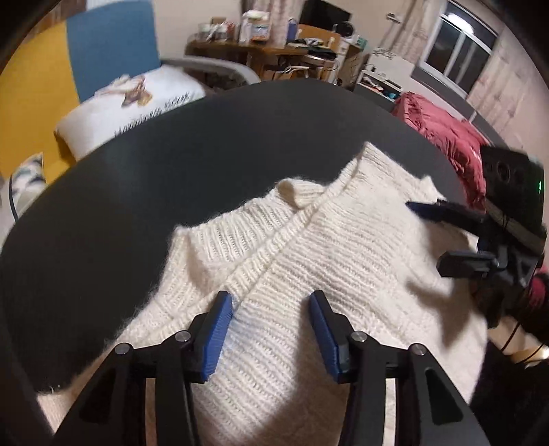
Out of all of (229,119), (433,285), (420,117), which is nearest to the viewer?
(433,285)

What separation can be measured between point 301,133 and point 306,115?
7.7cm

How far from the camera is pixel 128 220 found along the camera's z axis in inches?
6.15

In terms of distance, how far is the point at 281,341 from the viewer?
101 mm

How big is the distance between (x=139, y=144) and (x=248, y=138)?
0.143 m

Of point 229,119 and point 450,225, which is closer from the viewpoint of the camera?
point 450,225

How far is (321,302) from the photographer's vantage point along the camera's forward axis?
0.102 metres

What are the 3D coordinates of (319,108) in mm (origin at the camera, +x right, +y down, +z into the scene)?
(97, -257, 348)

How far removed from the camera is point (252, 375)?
89 millimetres

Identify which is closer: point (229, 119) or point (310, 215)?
point (310, 215)

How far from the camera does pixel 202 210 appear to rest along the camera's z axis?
174 millimetres

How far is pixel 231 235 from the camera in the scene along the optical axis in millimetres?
144

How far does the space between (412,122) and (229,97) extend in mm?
960

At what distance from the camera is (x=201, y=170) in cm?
20.1

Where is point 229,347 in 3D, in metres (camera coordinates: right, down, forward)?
(-0.021, 0.056, 0.098)

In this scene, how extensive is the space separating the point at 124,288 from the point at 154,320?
50 millimetres

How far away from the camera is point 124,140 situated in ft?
0.706
